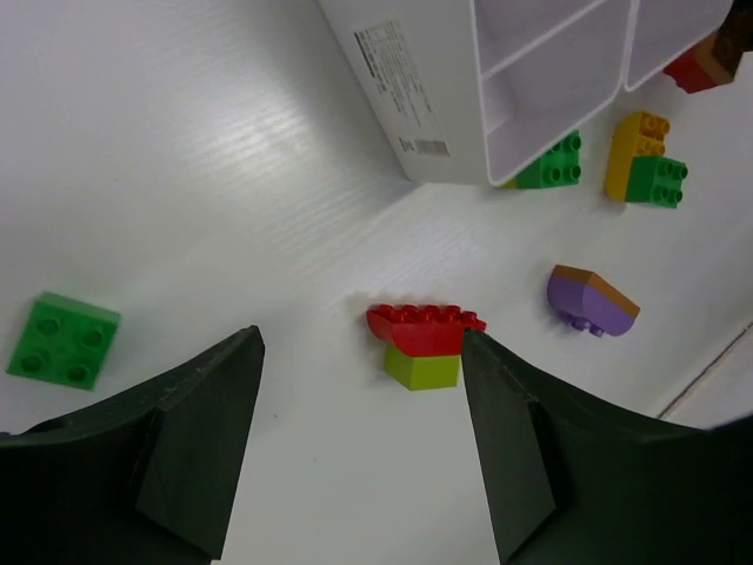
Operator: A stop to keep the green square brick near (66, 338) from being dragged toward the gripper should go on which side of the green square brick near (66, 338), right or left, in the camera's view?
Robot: right
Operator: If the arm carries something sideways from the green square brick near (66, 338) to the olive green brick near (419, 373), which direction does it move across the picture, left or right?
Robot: right
